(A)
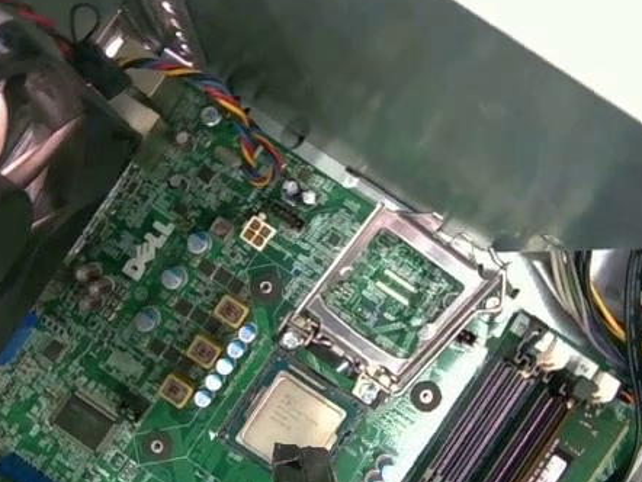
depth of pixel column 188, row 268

Approximately 222mm

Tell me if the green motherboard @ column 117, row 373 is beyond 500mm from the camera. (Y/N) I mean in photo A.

N

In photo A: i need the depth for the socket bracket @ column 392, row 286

Approximately 229mm

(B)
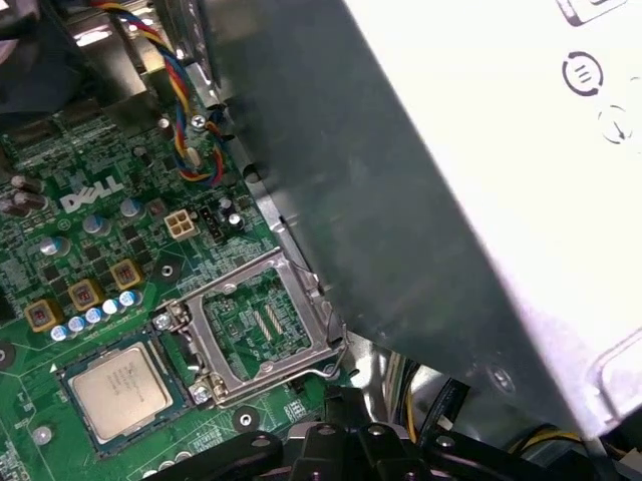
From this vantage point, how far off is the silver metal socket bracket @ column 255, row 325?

Approximately 182mm

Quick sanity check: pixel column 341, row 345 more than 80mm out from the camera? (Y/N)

Y

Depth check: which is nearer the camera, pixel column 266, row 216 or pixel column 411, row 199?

Pixel column 411, row 199

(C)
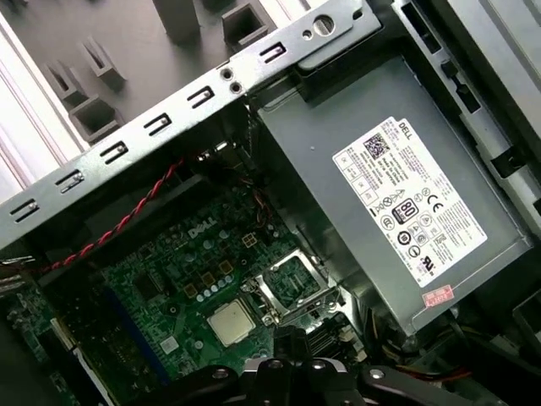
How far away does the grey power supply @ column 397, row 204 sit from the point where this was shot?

Approximately 163mm

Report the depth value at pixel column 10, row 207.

Approximately 139mm

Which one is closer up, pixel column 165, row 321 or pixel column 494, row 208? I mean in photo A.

Pixel column 494, row 208

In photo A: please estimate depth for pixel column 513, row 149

Approximately 124mm

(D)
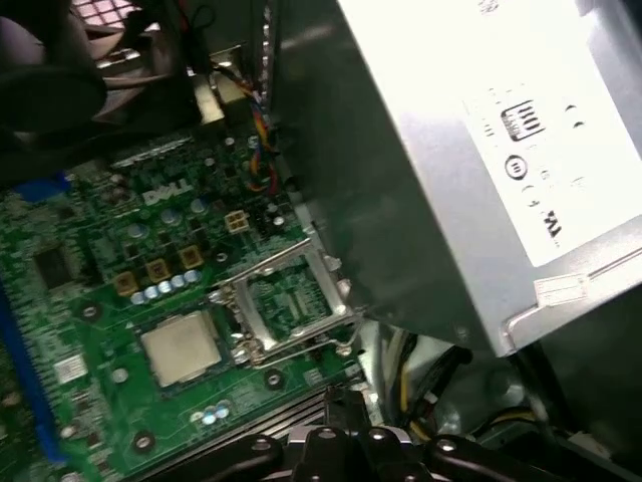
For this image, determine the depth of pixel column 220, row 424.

Approximately 216mm

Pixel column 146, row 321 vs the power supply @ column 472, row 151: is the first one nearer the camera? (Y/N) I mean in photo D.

N

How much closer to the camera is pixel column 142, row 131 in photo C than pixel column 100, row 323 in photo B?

28mm

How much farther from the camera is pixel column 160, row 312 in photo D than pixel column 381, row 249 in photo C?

54mm

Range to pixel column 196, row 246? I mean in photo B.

Approximately 182mm

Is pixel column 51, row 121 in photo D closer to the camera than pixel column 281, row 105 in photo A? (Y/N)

Y

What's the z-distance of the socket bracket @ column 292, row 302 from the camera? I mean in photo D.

Approximately 229mm

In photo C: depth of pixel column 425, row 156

Approximately 165mm

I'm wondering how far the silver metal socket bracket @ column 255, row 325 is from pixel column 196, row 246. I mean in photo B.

Approximately 46mm

